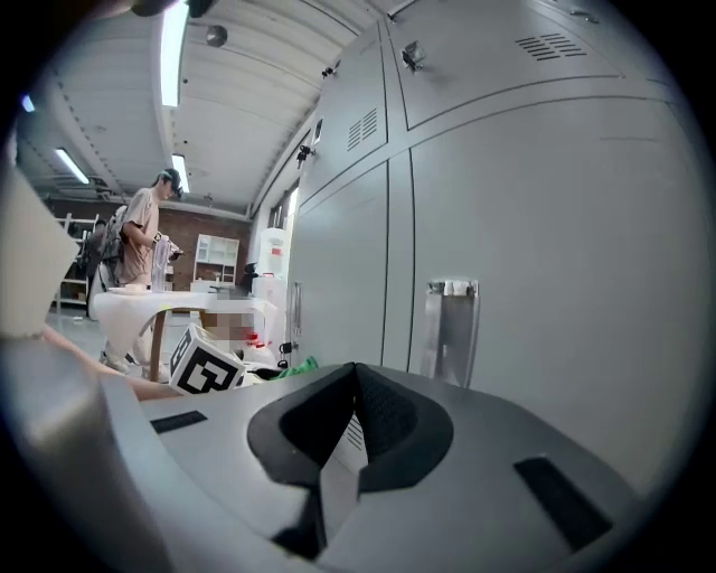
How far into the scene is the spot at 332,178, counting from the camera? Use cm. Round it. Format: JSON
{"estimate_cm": 27}

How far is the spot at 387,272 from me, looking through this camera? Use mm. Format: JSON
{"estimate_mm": 174}

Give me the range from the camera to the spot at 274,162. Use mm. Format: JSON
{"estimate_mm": 2402}

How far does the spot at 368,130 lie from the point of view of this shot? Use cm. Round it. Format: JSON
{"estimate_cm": 21}

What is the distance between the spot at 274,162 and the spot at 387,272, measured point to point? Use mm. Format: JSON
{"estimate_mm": 3389}

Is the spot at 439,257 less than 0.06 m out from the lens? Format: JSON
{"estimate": false}

